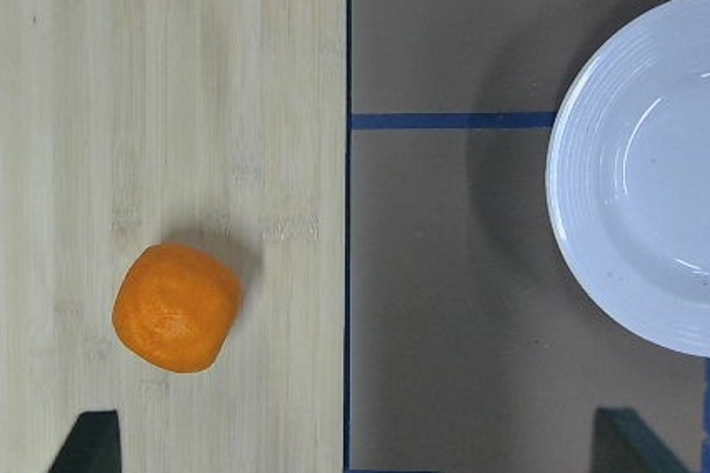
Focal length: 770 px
[request] will need to grip the orange, how wide is it
Use cm. Roughly is fine.
[reply] roughly 7 cm
[request] Please report the distance between the lens and the round white plate. Use cm. Roughly is fine.
[reply] Its depth is about 49 cm.
[request] Roughly how far is the orange at (179, 295) from the round white plate at (682, 179) in the actual scene (cm)? Roughly is fine.
[reply] Best guess: 32 cm.
